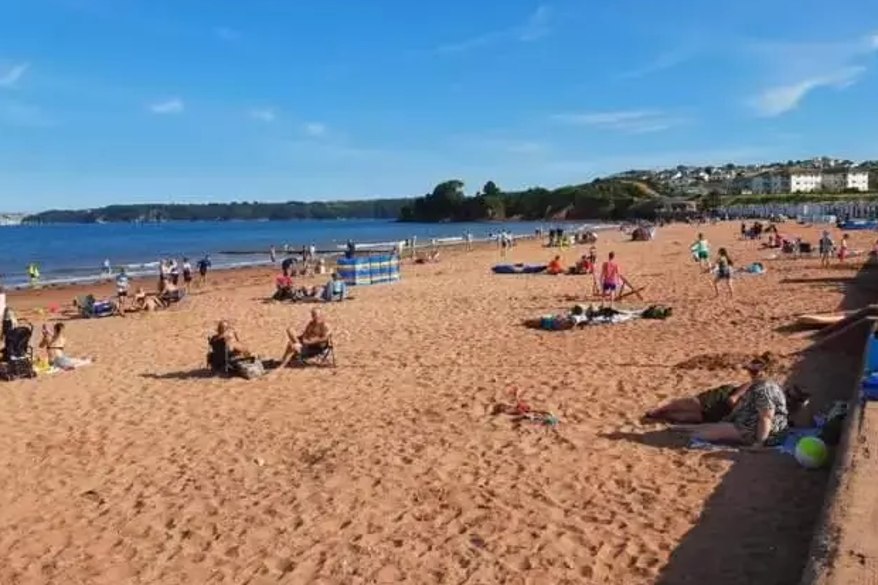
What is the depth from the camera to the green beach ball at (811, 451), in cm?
604.7
